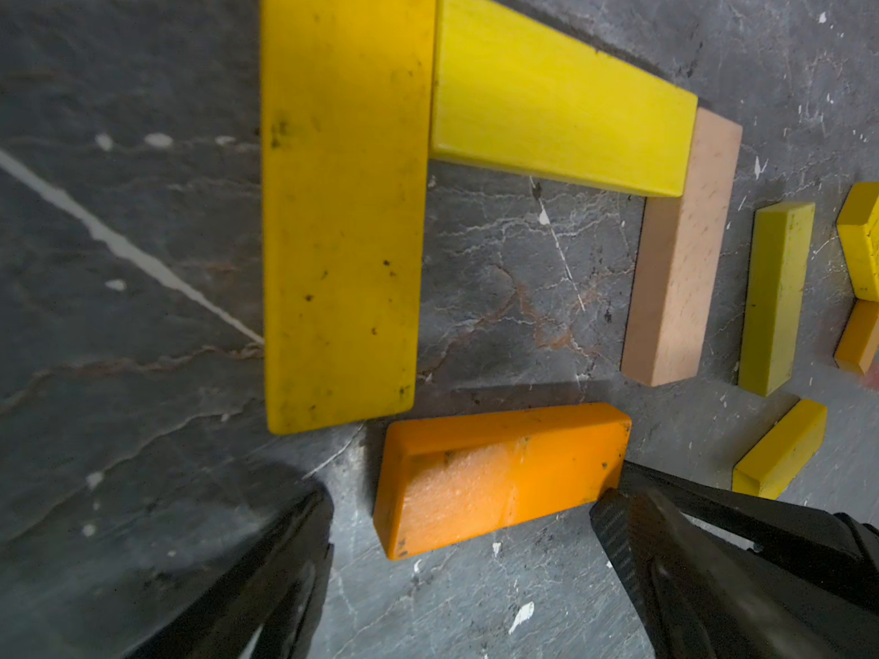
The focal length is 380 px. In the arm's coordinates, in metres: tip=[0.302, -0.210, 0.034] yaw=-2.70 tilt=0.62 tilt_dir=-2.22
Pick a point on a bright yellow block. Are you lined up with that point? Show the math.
Bright yellow block: at (546, 108)
Spot straight below the gripper: (470, 505)
Gap right in the image ≈ 0.019 m
Gap up in the image ≈ 0.093 m
Image right, in the arm's axes = (cos(yaw), sin(yaw)) = (cos(-2.70), sin(-2.70)) = (-0.904, -0.427)
Image up, in the arm's axes = (-sin(yaw), cos(yaw)) = (0.427, -0.904)
Move = gap right × image right + gap up × image up = 0.019 × (-0.904, -0.427) + 0.093 × (0.427, -0.904) = (0.023, -0.092) m
Target = tip + move = (0.302, -0.210) + (0.023, -0.092) = (0.325, -0.302) m
Length of the move = √(0.023² + (-0.092)²) = 0.095 m
Lined up (within 0.02 m)? 0.095 ≥ 0.02, so no
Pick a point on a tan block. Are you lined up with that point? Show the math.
Tan block: at (681, 222)
Spot straight below the gripper: (470, 505)
Gap right in the image ≈ 0.080 m
Gap up in the image ≈ 0.068 m
Image right, in the arm's axes = (cos(yaw), sin(yaw)) = (cos(-2.70), sin(-2.70)) = (-0.904, -0.427)
Image up, in the arm's axes = (-sin(yaw), cos(yaw)) = (0.427, -0.904)
Move = gap right × image right + gap up × image up = 0.080 × (-0.904, -0.427) + 0.068 × (0.427, -0.904) = (-0.043, -0.096) m
Target = tip + move = (0.302, -0.210) + (-0.043, -0.096) = (0.259, -0.306) m
Length of the move = √((-0.043)² + (-0.096)²) = 0.105 m
Lined up (within 0.02 m)? 0.105 ≥ 0.02, so no
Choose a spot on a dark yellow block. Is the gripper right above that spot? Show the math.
Dark yellow block: at (870, 315)
Spot straight below the gripper: (470, 505)
Gap right in the image ≈ 0.337 m
Gap up in the image ≈ 0.006 m
Image right, in the arm's axes = (cos(yaw), sin(yaw)) = (cos(-2.70), sin(-2.70)) = (-0.904, -0.427)
Image up, in the arm's axes = (-sin(yaw), cos(yaw)) = (0.427, -0.904)
Move = gap right × image right + gap up × image up = 0.337 × (-0.904, -0.427) + 0.006 × (0.427, -0.904) = (-0.302, -0.149) m
Target = tip + move = (0.302, -0.210) + (-0.302, -0.149) = (0.000, -0.359) m
Length of the move = √((-0.302)² + (-0.149)²) = 0.337 m
Lined up (within 0.02 m)? 0.337 ≥ 0.02, so no
